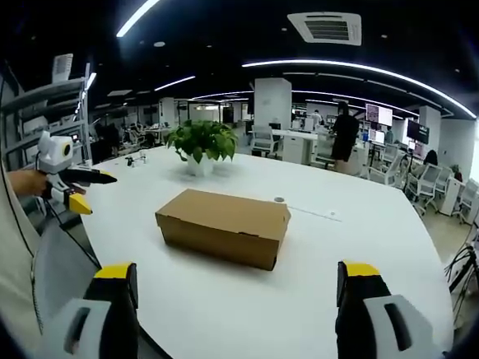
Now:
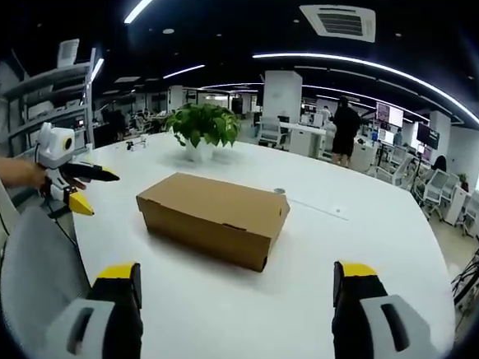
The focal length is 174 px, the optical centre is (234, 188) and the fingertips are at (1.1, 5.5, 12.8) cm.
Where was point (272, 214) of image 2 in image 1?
[276, 221]
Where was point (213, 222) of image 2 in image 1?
[230, 232]
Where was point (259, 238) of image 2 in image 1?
[270, 242]
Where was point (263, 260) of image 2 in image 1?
[273, 260]
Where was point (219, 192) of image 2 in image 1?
[229, 205]
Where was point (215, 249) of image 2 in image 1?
[229, 254]
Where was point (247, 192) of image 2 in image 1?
[252, 203]
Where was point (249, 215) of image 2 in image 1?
[257, 223]
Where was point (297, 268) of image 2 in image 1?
[301, 265]
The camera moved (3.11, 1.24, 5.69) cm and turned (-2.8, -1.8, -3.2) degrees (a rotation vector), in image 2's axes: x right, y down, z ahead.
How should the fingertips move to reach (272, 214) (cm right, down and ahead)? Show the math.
Same point in image 1: (276, 221)
Lens distortion: small
Without the rotation = (276, 221) rotated by (2.8, 1.8, 3.2) degrees = (280, 215)
Shift in x = 280 − 272 = 8 px, too small to triangulate
Depth ≈ 30.3 cm
Right of the camera = (x − centre x) × depth / focal length = (272 − 234) × 30.3 / 174 = 6.6 cm
Down from the camera = (y − centre y) × depth / focal length = (214 − 188) × 30.3 / 174 = 4.5 cm
Offset = (right, down, depth) − fingertips = (6.6, 4.5, 30.3) − (1.1, 5.5, 12.8) = (5.5, -1.0, 17.5) cm
Between the fingers? no
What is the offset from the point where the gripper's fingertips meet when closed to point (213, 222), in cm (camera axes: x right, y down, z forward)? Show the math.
Same point in image 1: (230, 232)
Lens distortion: small
Without the rotation = (230, 232) rotated by (2.8, 1.8, 3.2) degrees = (233, 223)
Shift in x = 233 − 213 = 20 px
Pixels from centre = 233 − 234 = -1 px
Depth = (focal length × move right − pixels from centre × move ahead) / shift = (174 × 3.11 − (-1) × 5.69) / 20 = (541.14 − (-5.69)) / 20 = 546.83 / 20 = 27.3 cm
Right of the camera ≈ -3.4 cm
Down from the camera ≈ 5.5 cm
Offset = (right, down, depth) − fingertips = (-3.4, 5.5, 27.3) − (1.1, 5.5, 12.8) = (-4.5, 0.0, 14.5) cm
Between the fingers? no
